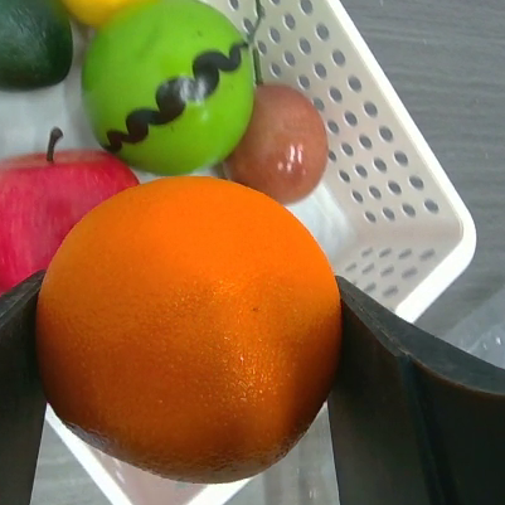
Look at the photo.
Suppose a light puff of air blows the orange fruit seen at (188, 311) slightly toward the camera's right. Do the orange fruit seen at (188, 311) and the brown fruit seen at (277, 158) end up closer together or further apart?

Closer together.

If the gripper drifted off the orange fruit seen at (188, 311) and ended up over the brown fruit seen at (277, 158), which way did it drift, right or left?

Right.

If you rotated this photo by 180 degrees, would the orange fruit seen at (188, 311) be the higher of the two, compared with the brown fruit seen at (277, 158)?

Yes.

